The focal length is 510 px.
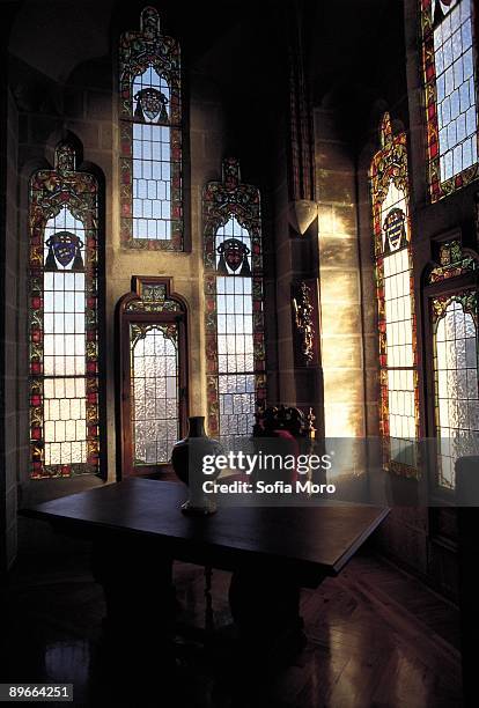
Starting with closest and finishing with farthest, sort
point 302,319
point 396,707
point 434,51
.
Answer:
point 396,707, point 434,51, point 302,319

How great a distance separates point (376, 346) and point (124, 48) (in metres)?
4.55

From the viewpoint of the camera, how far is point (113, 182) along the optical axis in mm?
5891

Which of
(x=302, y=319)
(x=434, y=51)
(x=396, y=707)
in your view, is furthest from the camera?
(x=302, y=319)

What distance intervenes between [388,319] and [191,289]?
7.43ft

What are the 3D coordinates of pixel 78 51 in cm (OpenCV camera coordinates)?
(-175, -328, 557)

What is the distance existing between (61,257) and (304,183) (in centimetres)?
281

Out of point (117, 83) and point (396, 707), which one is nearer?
point (396, 707)

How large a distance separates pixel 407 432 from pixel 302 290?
186 centimetres

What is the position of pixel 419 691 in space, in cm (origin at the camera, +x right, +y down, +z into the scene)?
(103, 193, 294)

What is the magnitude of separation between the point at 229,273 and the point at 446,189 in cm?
269

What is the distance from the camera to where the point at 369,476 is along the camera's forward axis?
5.62 metres

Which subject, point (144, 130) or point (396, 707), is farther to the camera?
point (144, 130)

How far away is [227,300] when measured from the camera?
627cm

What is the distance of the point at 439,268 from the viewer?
4.42m

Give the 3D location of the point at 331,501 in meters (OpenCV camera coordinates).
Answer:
(0.63, 1.00, 3.49)

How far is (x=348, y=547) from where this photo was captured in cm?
246

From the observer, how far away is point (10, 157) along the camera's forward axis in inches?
206

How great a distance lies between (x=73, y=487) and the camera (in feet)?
18.4

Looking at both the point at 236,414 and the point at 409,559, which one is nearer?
the point at 409,559

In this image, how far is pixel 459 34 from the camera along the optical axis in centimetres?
421

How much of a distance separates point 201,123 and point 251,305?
2287mm

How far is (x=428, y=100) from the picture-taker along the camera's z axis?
465 cm
